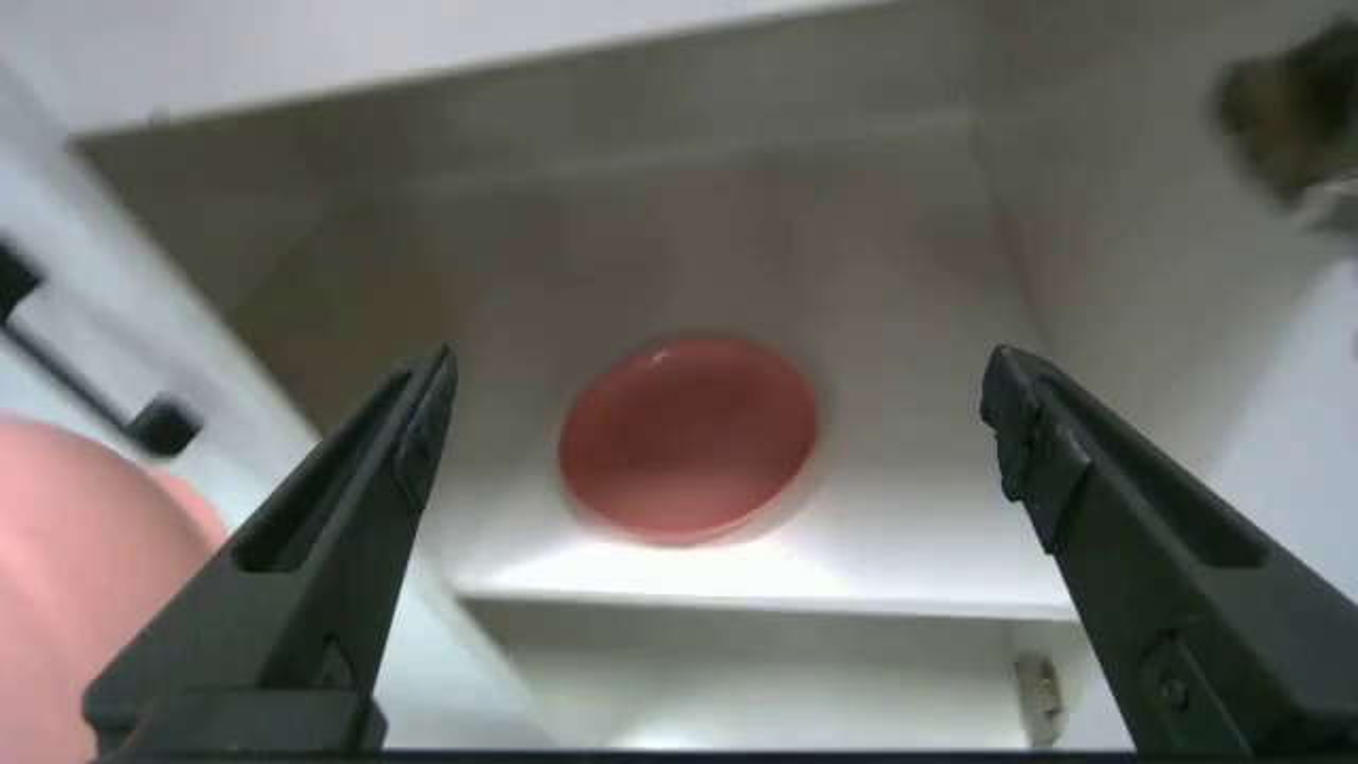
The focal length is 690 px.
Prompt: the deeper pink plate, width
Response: 15.1 cm

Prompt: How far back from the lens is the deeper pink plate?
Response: 43.9 cm

